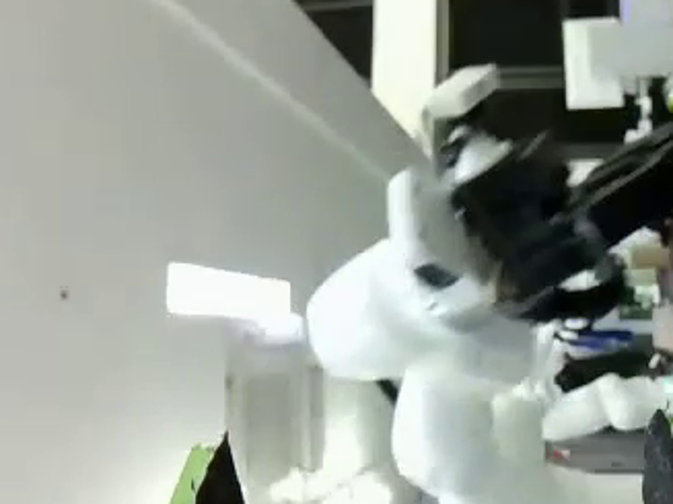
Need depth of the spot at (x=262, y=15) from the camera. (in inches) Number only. 135.5
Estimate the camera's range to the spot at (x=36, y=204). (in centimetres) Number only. 204.5
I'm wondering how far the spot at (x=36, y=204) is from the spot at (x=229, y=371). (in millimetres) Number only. 1246
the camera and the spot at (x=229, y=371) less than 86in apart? no
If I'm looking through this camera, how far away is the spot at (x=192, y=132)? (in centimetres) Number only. 288.3
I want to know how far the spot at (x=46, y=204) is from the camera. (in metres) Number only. 2.085
